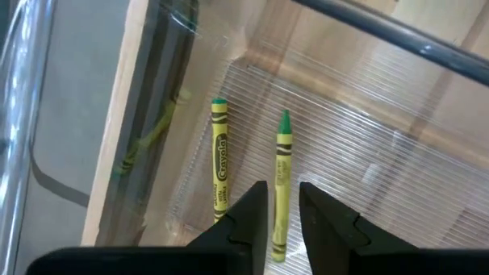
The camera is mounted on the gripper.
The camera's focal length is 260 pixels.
**Question:** In the gripper's frame, where vertically is the yellow-green crayon at column 284, row 137 compared with the gripper's line of pointing in cm?
**Answer:** Up by 1.0 centimetres.

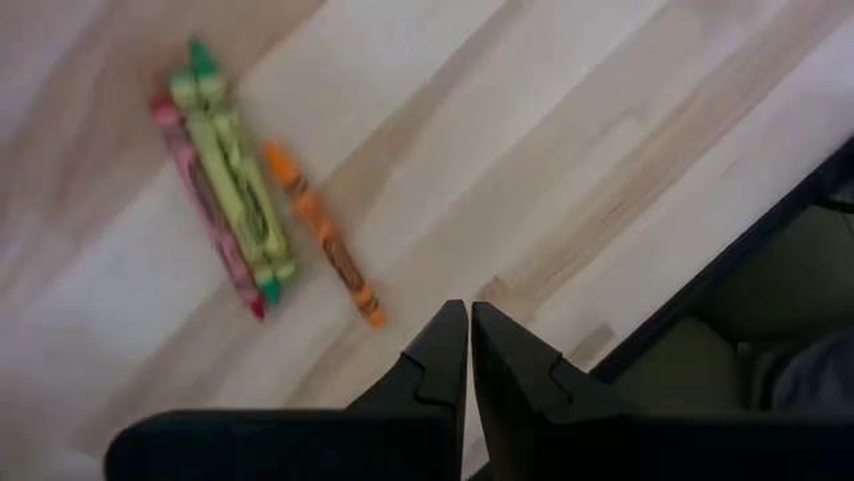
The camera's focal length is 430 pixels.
**Question:** In the gripper's frame, where vertically is the orange crayon at column 307, row 202 compared with the gripper's line of pointing in cm?
**Answer:** Up by 1.3 centimetres.

